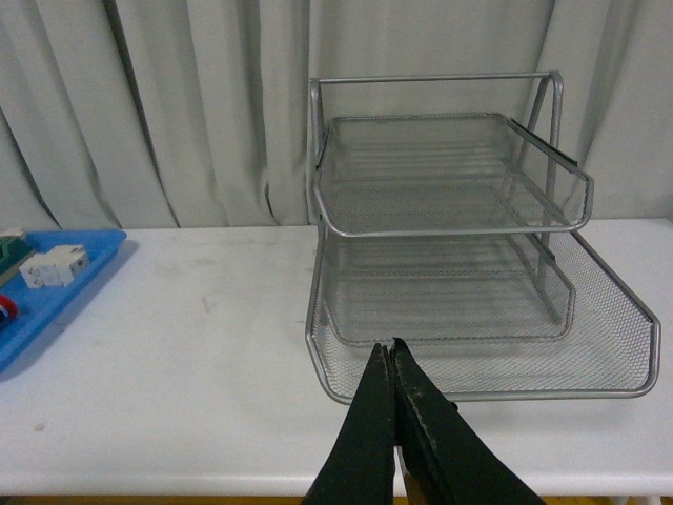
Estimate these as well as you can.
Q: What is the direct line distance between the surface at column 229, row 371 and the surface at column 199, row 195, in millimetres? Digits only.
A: 357
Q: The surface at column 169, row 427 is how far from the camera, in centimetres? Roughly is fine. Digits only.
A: 40
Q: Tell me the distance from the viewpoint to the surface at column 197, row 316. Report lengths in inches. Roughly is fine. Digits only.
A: 21
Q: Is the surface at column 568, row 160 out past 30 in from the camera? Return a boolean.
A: False
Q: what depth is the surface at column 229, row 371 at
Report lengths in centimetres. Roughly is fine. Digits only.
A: 46
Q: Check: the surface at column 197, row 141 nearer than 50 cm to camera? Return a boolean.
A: False
